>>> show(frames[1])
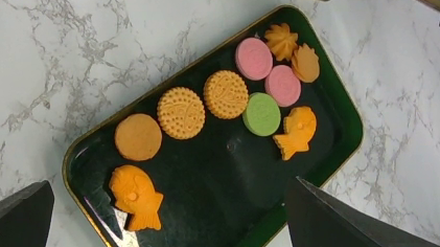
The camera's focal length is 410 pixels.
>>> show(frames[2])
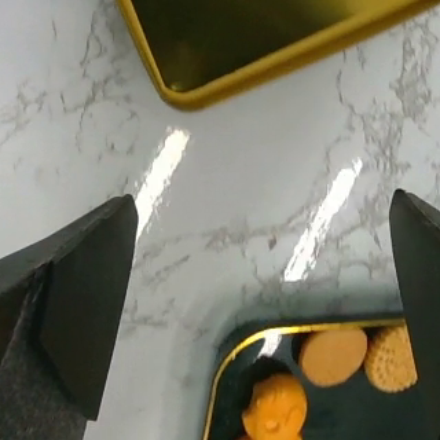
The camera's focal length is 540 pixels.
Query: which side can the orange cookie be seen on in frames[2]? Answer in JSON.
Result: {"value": "right"}
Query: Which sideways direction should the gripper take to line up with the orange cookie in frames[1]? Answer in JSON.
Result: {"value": "left"}
